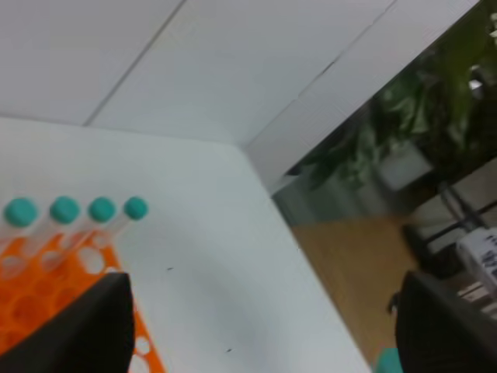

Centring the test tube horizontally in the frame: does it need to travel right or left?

right

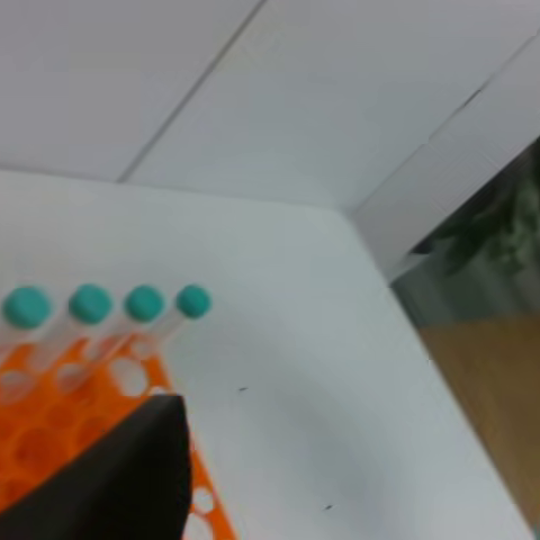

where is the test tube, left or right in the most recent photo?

left

